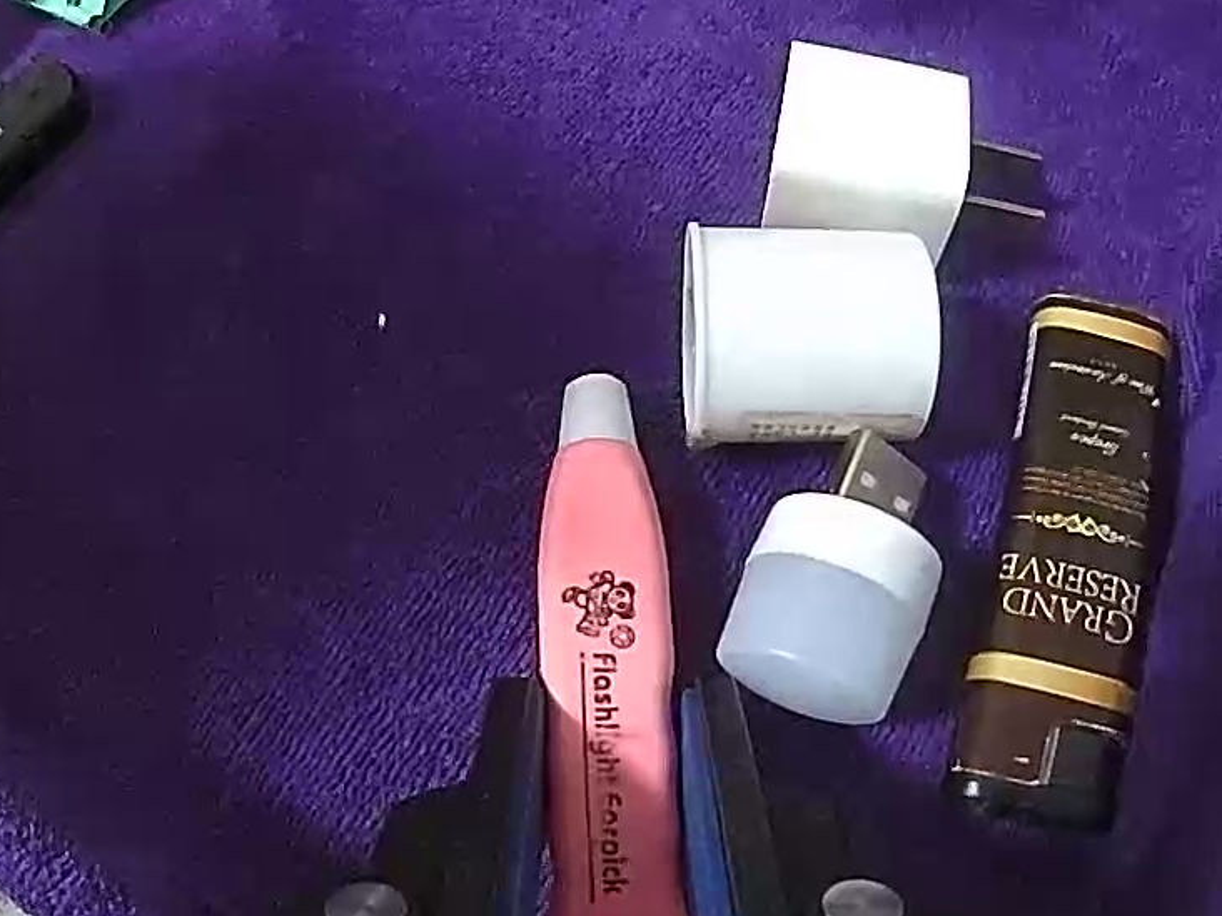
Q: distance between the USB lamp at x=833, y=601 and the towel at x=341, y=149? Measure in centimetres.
Approximately 11.7 centimetres.

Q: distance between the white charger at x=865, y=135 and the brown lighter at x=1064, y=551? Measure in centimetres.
Approximately 6.4 centimetres.

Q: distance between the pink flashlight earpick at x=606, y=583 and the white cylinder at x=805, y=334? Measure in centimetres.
Approximately 3.9 centimetres.

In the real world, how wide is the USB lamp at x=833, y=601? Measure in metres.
Best guess: 0.022 metres.

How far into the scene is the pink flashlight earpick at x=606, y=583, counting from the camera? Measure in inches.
4.9 inches or so.

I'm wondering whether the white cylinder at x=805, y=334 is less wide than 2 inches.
Yes.

